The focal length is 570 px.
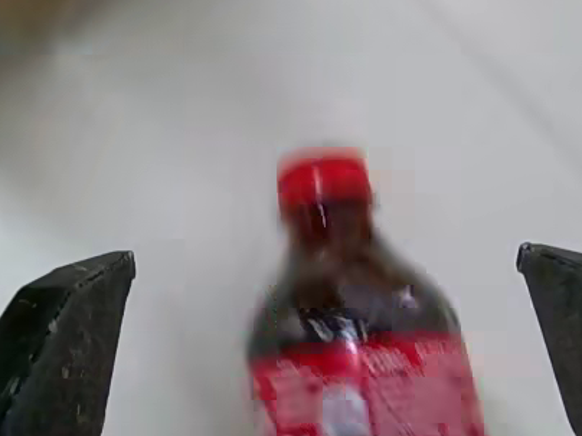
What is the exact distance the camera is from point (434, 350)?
0.139 metres

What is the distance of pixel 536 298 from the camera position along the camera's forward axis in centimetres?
10.0

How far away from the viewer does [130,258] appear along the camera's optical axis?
0.103 m

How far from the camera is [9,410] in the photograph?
0.058 metres

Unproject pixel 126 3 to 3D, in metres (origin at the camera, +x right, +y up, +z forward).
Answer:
(-0.065, 0.084, 0.220)

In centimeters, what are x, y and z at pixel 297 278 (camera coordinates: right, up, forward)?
(0.2, -1.6, 15.4)

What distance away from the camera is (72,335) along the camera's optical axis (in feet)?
0.244

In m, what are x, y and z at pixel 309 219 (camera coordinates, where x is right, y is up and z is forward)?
(0.005, 0.000, 0.165)

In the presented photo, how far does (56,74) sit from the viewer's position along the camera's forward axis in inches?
7.91

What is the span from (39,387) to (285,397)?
8.0 cm

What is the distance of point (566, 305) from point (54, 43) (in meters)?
0.190

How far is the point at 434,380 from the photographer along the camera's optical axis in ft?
0.447

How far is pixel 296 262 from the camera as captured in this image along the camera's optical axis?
0.160m

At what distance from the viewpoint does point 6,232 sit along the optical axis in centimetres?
17.6

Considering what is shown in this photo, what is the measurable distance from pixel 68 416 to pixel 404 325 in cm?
8.9

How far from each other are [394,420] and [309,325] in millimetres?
29

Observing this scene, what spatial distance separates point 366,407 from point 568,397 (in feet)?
0.166
